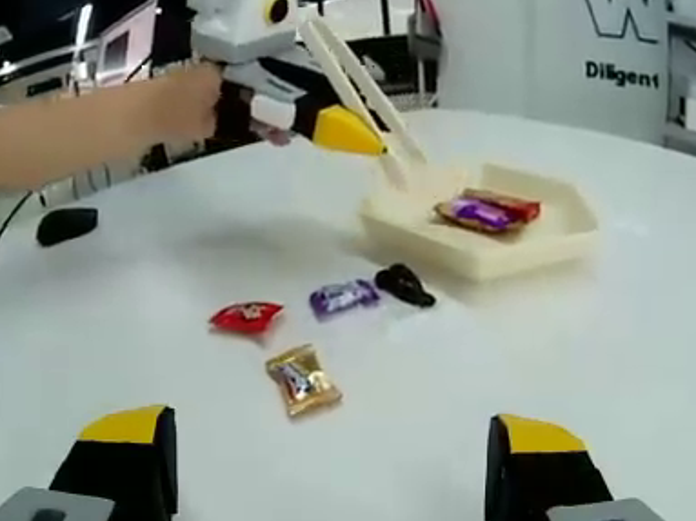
<question>Please tell me the depth of the point at x=215, y=220 as seen from the camera. Give it in cm. Roughly is fine.</question>
<answer>41 cm</answer>
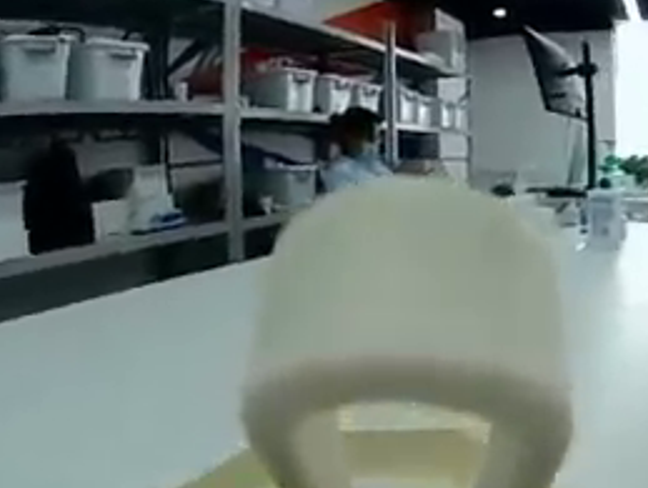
<question>Please tell me the depth of the point at x=574, y=88 as seen from the camera. Give it in cm. Roughly is fine.</question>
<answer>198 cm</answer>
